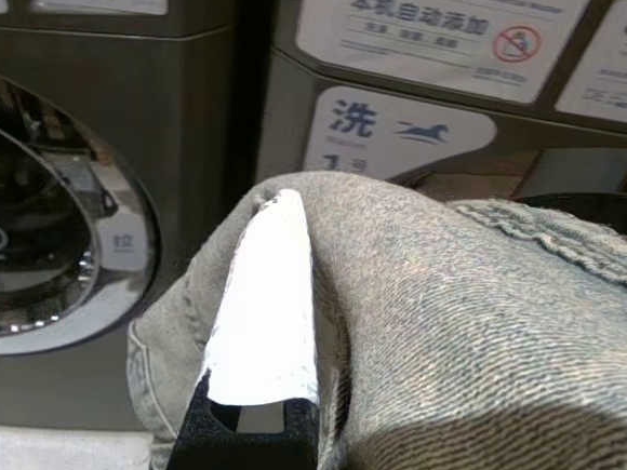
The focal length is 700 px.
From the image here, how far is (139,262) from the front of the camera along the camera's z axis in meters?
0.817

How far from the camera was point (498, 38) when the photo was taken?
527 mm

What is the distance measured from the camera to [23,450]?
119.1 cm

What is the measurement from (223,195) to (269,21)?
0.226 meters

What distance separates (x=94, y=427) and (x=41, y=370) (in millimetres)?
229

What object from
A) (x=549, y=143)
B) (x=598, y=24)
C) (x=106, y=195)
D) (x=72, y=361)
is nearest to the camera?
(x=598, y=24)

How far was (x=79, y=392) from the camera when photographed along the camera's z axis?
1.098 m

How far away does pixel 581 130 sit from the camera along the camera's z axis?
0.590 metres

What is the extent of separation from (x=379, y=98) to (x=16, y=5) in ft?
0.965

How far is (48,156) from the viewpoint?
2.250 feet

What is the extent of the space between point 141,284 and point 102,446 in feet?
1.639

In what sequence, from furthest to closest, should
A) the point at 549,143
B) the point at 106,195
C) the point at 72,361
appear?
the point at 72,361
the point at 106,195
the point at 549,143

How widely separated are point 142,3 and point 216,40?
2.90 inches

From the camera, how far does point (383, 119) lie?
602 millimetres

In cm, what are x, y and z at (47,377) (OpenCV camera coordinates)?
(-40.2, 21.4, 105.1)

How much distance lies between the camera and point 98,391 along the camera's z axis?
110.1cm

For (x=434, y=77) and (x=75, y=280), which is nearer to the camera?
(x=434, y=77)

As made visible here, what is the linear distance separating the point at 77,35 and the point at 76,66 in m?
0.033

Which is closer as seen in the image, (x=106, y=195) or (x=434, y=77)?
(x=434, y=77)

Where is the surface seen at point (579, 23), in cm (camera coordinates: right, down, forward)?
(18.8, -15.0, 51.0)

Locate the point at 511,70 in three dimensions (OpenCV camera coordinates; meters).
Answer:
(0.150, -0.125, 0.547)

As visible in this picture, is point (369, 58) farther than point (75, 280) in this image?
No

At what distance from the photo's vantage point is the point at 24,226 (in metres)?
0.782
